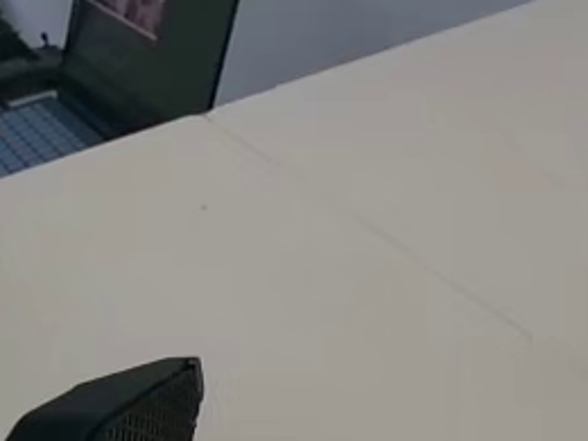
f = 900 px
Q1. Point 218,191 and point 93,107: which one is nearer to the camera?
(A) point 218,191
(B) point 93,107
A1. A

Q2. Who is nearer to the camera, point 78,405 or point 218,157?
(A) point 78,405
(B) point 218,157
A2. A

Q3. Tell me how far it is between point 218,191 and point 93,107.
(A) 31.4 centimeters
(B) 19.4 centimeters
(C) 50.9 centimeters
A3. C

